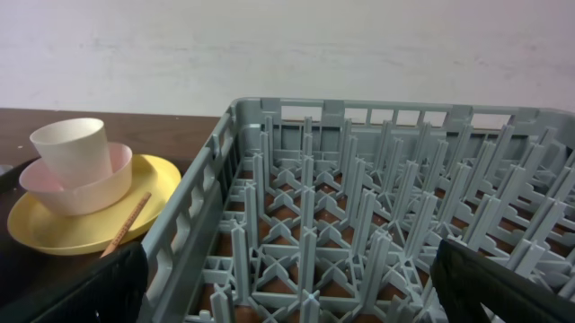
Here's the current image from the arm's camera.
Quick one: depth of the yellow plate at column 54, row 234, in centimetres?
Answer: 31.9 cm
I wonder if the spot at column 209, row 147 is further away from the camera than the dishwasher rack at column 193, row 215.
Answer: yes
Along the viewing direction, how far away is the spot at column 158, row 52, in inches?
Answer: 22.1 in
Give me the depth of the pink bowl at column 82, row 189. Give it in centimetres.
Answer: 32.4 cm
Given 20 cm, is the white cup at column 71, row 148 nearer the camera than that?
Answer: no
